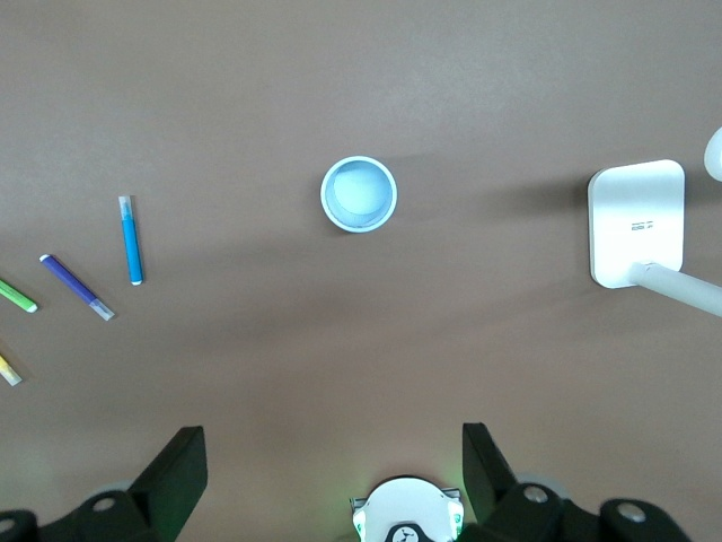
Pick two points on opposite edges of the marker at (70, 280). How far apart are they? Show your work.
Physical size ≈ 13.2 cm
Opposite edges: (43, 256), (110, 317)
Size in the image = √((110 - 43)² + (317 - 256)²) = 91 px
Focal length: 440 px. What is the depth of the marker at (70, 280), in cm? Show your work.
Depth = focal length × physical size / size in the image = 440 × 13.2 / 91 = 63.8 cm
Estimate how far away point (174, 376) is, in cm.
70.2
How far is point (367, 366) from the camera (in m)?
0.681
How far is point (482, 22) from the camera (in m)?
0.547
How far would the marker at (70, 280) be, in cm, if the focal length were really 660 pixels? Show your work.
Depth = focal length × physical size / size in the image = 660 × 13.2 / 91 = 95.7 cm
